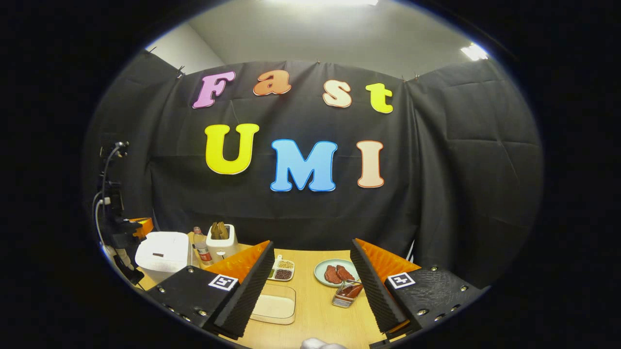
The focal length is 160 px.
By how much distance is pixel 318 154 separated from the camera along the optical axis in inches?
33.22

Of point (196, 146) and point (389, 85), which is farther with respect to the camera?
point (389, 85)

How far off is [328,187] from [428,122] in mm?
865

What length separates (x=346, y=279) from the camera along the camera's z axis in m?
0.475

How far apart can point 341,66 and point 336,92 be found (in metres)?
0.344

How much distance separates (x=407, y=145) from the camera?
0.919 meters

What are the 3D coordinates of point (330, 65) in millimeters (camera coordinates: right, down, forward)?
(136, -944, 874)

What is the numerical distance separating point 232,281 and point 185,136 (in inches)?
42.12

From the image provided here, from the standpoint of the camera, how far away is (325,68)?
867mm

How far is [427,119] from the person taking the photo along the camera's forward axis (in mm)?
794

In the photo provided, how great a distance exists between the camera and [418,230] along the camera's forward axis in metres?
0.736

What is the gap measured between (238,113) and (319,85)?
542 millimetres

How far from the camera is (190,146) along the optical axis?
0.733 meters

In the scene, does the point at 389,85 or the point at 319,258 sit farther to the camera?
the point at 389,85

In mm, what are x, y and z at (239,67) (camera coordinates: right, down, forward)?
(-520, -905, 766)

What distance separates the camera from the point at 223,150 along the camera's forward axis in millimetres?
765

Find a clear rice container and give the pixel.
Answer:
(274, 306)

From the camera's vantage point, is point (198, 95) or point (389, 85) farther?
point (389, 85)
